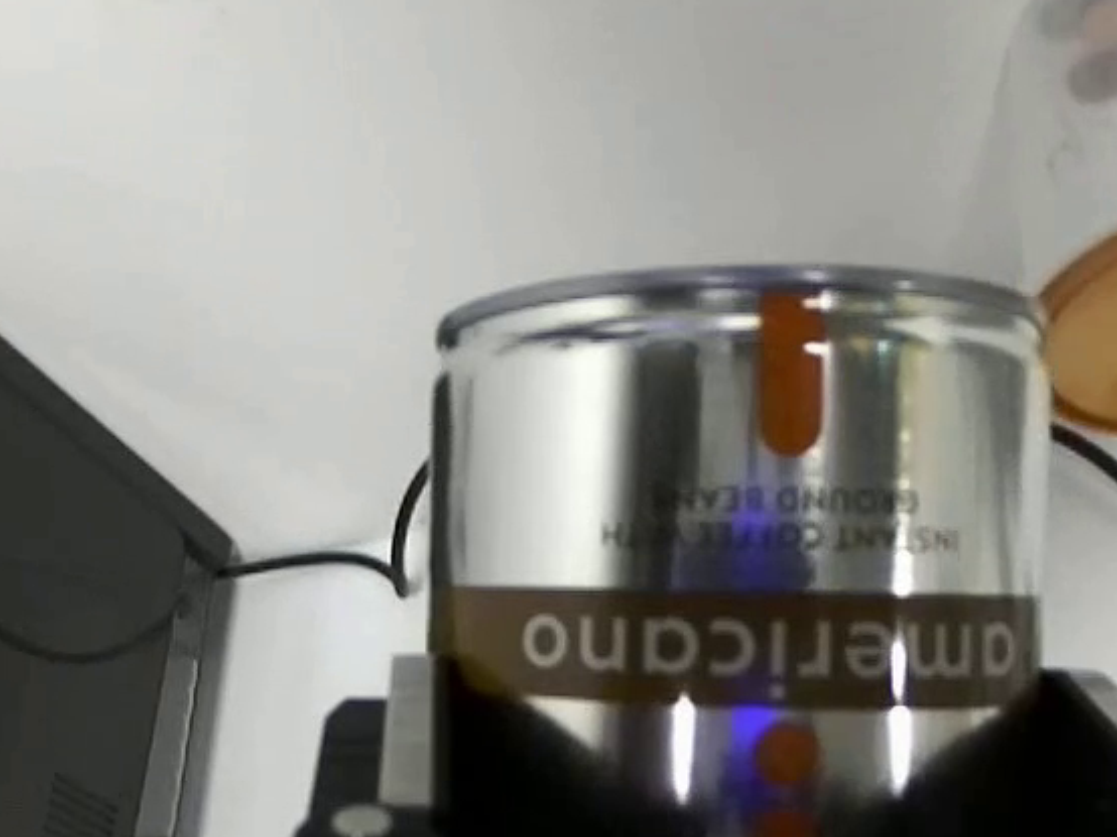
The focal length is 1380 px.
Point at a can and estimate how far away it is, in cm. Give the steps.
Pixel: (740, 444)
Edges: (430, 642), (1036, 667)
Span in the image = √((1036 - 430)² + (667 - 642)²) = 607 px
Real span ≈ 6.7 cm
Depth = focal length · real span / span in the image = 1380 · 6.7 / 607 = 15.2 cm
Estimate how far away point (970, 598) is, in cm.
14.3
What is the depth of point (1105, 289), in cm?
39.2
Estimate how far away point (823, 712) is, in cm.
13.8
